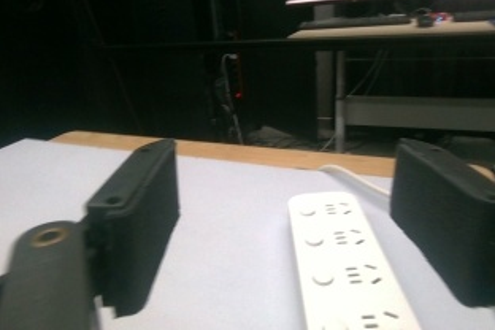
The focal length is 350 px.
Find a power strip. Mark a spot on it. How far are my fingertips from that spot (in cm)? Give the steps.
Where the fingertips would meet: pixel (274, 159), depth ≈ 11.2 cm
Power strip: pixel (346, 262), depth ≈ 26.2 cm
Forward = object depth - fingertip depth = 26.2 - 11.2 = 15.0 cm
Right of the fingertips ≈ 6.7 cm
Down from the fingertips ≈ 8.7 cm
Straight-line distance = sqrt(forward^2 + right^2 + down^2) = sqrt(15.0^2 + 6.7^2 + 8.7^2) = 18.6 cm
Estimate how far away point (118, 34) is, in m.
1.586
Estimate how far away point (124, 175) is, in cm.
7.8
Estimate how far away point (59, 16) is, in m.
1.333
